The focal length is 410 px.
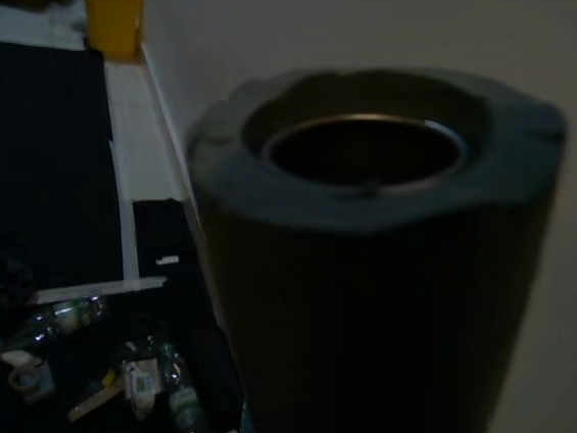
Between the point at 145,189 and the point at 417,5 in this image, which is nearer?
the point at 417,5

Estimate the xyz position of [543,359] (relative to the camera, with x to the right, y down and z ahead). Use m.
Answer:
(0.178, 0.100, 0.287)

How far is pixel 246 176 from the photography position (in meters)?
0.094

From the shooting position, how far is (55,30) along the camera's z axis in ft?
5.373

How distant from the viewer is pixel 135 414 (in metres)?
0.699

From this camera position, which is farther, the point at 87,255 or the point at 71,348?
the point at 87,255

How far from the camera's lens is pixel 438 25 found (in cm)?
34.3

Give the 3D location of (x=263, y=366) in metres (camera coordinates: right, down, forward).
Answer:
(-0.005, 0.030, 0.084)

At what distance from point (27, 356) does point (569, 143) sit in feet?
2.680

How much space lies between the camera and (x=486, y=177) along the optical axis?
9.5cm

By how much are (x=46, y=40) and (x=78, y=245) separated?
3.474 ft

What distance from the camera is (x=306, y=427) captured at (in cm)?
8.6

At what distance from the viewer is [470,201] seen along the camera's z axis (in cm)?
7.8

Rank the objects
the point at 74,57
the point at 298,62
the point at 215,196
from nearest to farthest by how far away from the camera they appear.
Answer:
the point at 215,196 → the point at 298,62 → the point at 74,57

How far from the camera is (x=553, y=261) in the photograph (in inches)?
10.90

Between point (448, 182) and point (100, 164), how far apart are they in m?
1.191

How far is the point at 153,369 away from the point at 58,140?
75.7cm

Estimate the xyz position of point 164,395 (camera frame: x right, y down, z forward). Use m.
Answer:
(-0.212, 0.309, 0.724)

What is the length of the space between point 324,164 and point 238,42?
70.5 centimetres

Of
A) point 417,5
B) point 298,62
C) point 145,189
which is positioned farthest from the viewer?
point 145,189

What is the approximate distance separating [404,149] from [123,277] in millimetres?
891

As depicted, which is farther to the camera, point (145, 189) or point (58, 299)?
point (145, 189)

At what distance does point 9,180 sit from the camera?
3.322 ft
